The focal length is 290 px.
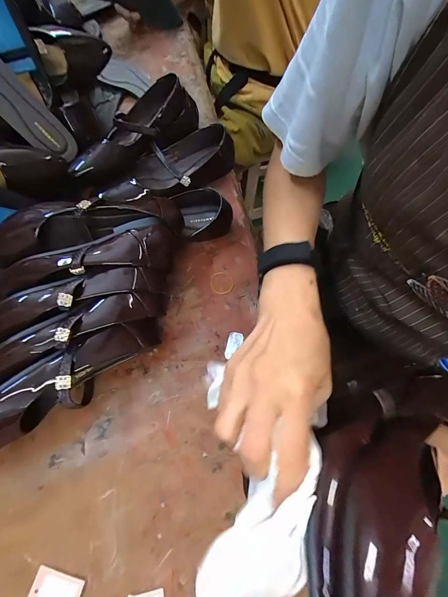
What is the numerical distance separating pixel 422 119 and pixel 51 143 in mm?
459

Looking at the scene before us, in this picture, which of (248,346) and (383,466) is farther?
(248,346)

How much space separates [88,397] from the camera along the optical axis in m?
0.365

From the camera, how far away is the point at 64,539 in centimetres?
30.9

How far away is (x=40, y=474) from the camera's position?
332 millimetres

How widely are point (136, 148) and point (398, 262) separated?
42.0 cm

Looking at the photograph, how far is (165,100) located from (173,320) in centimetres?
36.1

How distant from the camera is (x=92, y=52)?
0.497m

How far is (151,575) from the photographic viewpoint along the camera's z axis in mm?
299

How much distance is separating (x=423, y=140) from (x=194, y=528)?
1.328ft

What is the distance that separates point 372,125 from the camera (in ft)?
0.784

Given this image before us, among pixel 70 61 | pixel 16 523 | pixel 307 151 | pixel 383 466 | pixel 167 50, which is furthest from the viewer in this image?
pixel 167 50

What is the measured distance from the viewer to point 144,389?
37.1 centimetres

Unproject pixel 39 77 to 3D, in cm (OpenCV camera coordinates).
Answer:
(-29.0, -34.6, 45.5)

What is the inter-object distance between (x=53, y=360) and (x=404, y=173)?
14.28 inches

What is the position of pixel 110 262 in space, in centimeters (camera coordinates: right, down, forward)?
(-13.1, -4.2, 33.7)

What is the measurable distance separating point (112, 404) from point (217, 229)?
0.939 ft

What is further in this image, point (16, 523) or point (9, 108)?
point (9, 108)

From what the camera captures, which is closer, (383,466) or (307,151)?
(383,466)

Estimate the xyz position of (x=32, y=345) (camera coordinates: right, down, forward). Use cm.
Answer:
(-20.8, 5.1, 31.5)

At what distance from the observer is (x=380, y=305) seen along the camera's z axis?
0.332 meters

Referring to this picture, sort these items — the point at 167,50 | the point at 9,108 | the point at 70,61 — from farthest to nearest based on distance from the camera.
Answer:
the point at 167,50 → the point at 70,61 → the point at 9,108

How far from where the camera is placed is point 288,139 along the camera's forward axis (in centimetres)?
27.6
